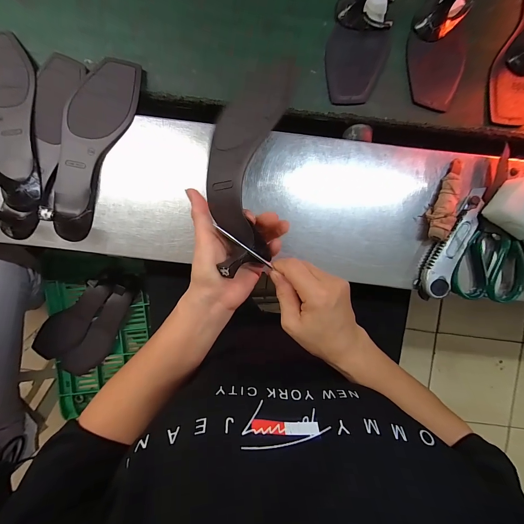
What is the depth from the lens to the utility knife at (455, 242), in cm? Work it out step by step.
Edges: (474, 188), (426, 299)
Actual size across the view ≈ 16.7 cm
Apparent size = √((474 - 426)² + (299 - 188)²) = 121 px
Focal length ≈ 260 px
Depth = focal length × actual size / apparent size = 260 × 16.7 / 121 = 35.9 cm
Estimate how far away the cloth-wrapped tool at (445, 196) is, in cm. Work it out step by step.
Edges: (463, 164), (428, 238)
Actual size across the view ≈ 11.1 cm
Apparent size = √((463 - 428)² + (238 - 164)²) = 82 px
Depth = focal length × actual size / apparent size = 260 × 11.1 / 82 = 35.2 cm
